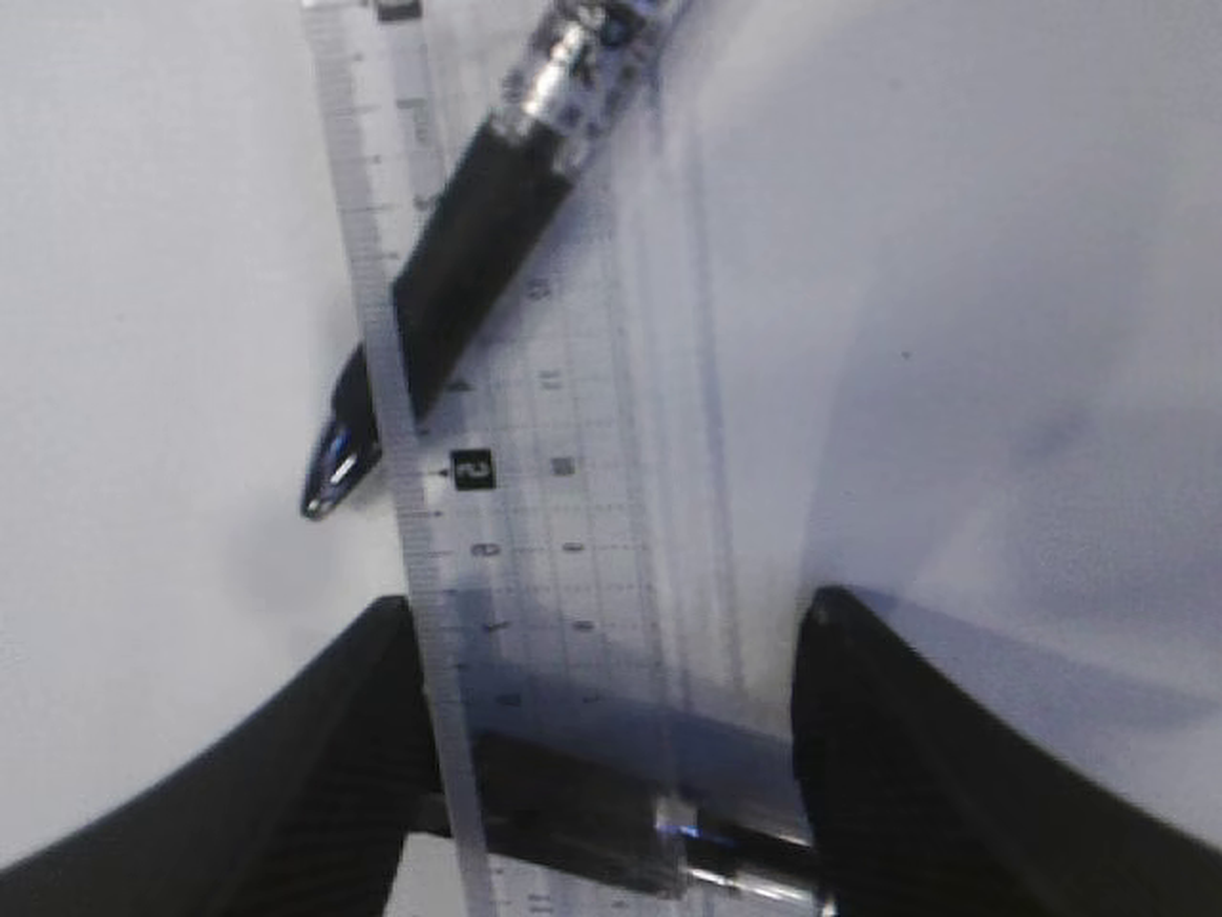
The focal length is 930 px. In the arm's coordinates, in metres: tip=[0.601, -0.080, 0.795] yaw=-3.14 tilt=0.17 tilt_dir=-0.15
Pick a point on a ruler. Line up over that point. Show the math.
Ruler: pixel (562, 501)
Where the gripper would land: (605, 618)
Gap right in the picture ≈ -0.004 m
Gap up in the picture ≈ 0.018 m
Picture right, in the arm's axes = (cos(yaw), sin(yaw)) = (cos(-3.14), sin(-3.14)) = (-1.000, -0.002)
Picture up, in the arm's axes = (-sin(yaw), cos(yaw)) = (0.002, -1.000)
Move = gap right × picture right + gap up × picture up = -0.004 × (-1.000, -0.002) + 0.018 × (0.002, -1.000) = (0.004, -0.018) m
New position = tip + move = (0.601, -0.080) + (0.004, -0.018) = (0.605, -0.098) m
Distance to move = √(0.004² + (-0.018)²) = 0.018 m
Lined up already (within 0.02 m)? 0.018 < 0.02, so yes
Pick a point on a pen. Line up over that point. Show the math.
Pen: pixel (592, 48)
Where the gripper would land: (605, 618)
Gap right in the picture ≈ -0.002 m
Gap up in the picture ≈ 0.068 m
Picture right, in the arm's axes = (cos(yaw), sin(yaw)) = (cos(-3.14), sin(-3.14)) = (-1.000, -0.002)
Picture up, in the arm's axes = (-sin(yaw), cos(yaw)) = (0.002, -1.000)
Move = gap right × picture right + gap up × picture up = -0.002 × (-1.000, -0.002) + 0.068 × (0.002, -1.000) = (0.002, -0.068) m
New position = tip + move = (0.601, -0.080) + (0.002, -0.068) = (0.603, -0.148) m
Distance to move = √(0.002² + (-0.068)²) = 0.068 m
Lined up already (within 0.02 m)? 0.068 ≥ 0.02, so no
